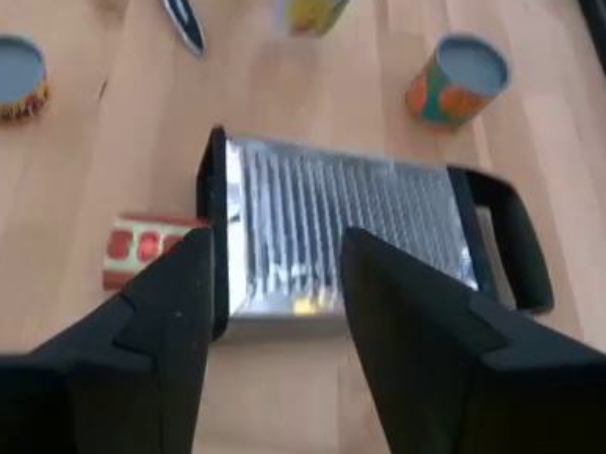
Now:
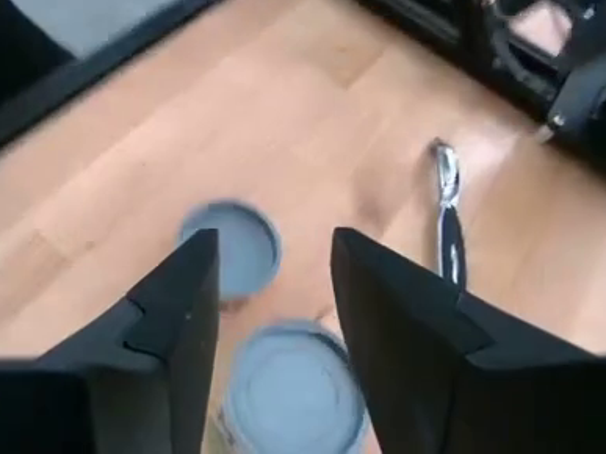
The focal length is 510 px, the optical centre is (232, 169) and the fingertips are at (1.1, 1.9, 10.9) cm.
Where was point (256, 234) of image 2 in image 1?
[16, 52]
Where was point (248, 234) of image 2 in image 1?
[10, 53]
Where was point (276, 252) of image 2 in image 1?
[37, 53]
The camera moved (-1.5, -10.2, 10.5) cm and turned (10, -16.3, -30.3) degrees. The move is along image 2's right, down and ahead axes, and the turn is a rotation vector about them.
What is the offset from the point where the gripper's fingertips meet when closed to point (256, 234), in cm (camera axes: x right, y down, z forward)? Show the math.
Same point in image 1: (16, 52)
Lens distortion: small
With the camera's turn undone = (16, 52) rotated by (-10, 16.3, 30.3) degrees = (228, 96)
Disparity in y = 96 − 234 = -138 px
Pixels from centre = 96 − 169 = -73 px
Depth = (focal length × move down − pixels from centre × move ahead) / disparity = (510 × (-10.2) − (-73) × 10.5) / (-138) = (-5202 − (-766.5)) / (-138) = -4435.5 / (-138) = 32.1 cm
Right of the camera = (x − centre x) × depth / focal length = (256 − 232) × 32.1 / 510 = 1.5 cm
Down from the camera = (y − centre y) × depth / focal length = (234 − 169) × 32.1 / 510 = 4.1 cm
From the fingertips = (right, down, depth) − fingertips = (1.5, 4.1, 32.1) − (1.1, 1.9, 10.9) = (0.4, 2.2, 21.2) cm
Between the fingers? no
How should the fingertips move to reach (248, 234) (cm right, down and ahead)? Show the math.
Same point in image 1: (10, 53)
Lens distortion: small
With the camera's turn undone = (10, 53) rotated by (-10, 16.3, 30.3) degrees = (223, 94)
Disparity in y = 94 − 234 = -140 px
Pixels from centre = 94 − 169 = -75 px
Depth = (focal length × move down − pixels from centre × move ahead) / disparity = (510 × (-10.2) − (-75) × 10.5) / (-140) = (-5202 − (-787.5)) / (-140) = -4414.5 / (-140) = 31.5 cm
Right of the camera = (x − centre x) × depth / focal length = (248 − 232) × 31.5 / 510 = 1.0 cm
Down from the camera = (y − centre y) × depth / focal length = (234 − 169) × 31.5 / 510 = 4.0 cm
From the fingertips = (right, down, depth) − fingertips = (1.0, 4.0, 31.5) − (1.1, 1.9, 10.9) = (-0.1, 2.1, 20.6) cm
Between the fingers? no
